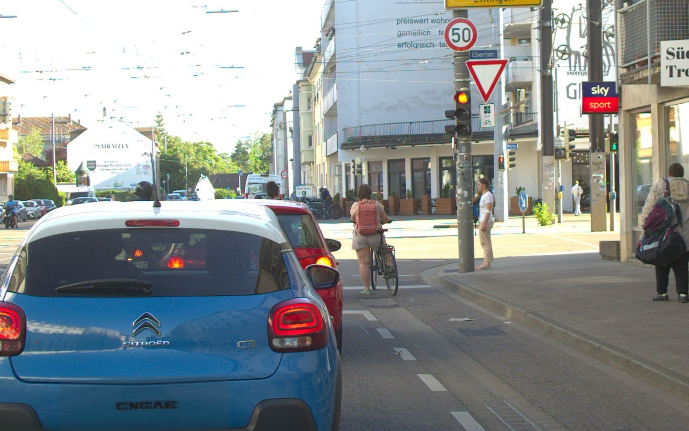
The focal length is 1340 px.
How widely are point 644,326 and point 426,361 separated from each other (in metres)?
2.45

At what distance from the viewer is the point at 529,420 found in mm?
9193

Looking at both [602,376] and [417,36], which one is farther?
[417,36]

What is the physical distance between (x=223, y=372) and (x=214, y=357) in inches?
2.8

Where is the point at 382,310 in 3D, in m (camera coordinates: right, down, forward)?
(0.51, 1.27, 17.92)

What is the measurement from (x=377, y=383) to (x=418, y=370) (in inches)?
41.2

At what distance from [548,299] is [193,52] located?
940 inches

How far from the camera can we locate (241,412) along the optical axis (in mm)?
5561

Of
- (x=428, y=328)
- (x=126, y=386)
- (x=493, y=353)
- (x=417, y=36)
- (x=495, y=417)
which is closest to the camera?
(x=126, y=386)

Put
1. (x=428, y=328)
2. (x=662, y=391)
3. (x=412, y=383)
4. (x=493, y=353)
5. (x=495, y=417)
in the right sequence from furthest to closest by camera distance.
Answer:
(x=428, y=328) → (x=493, y=353) → (x=412, y=383) → (x=662, y=391) → (x=495, y=417)

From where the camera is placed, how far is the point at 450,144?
70.4m

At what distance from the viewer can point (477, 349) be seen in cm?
1321

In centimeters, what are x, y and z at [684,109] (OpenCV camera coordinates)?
(590, -184, 2320)

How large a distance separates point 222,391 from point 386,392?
16.4ft

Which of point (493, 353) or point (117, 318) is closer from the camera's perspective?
point (117, 318)

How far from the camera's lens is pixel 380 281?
20376mm

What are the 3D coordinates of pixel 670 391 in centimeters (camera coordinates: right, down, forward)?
(242, 129, 991)

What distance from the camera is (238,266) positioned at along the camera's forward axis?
5.76 meters

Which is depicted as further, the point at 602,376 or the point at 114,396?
the point at 602,376

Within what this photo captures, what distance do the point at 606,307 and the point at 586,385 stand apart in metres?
5.04

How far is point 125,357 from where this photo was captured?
5.57 meters

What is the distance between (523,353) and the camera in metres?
12.6

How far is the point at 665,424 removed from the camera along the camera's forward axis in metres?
8.65
